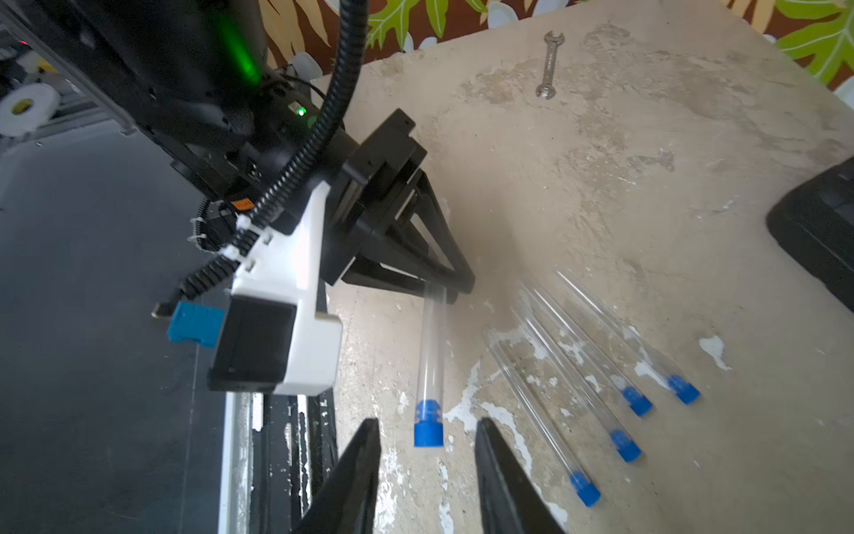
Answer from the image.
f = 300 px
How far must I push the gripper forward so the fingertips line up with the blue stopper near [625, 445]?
It's 10.4 centimetres.

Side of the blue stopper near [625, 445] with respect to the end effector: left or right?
Right, as far as I can tell.

